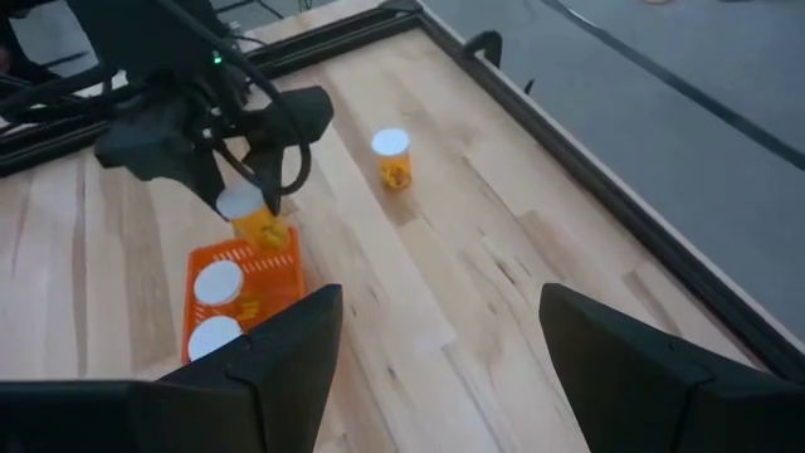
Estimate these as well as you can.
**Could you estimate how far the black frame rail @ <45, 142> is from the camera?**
61.4 cm

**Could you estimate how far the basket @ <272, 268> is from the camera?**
45.5 cm

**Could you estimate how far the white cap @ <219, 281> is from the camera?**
38.2 cm

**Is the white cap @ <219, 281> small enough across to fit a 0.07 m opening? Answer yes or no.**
yes

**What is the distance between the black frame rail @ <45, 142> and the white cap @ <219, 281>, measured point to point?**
47.4 cm

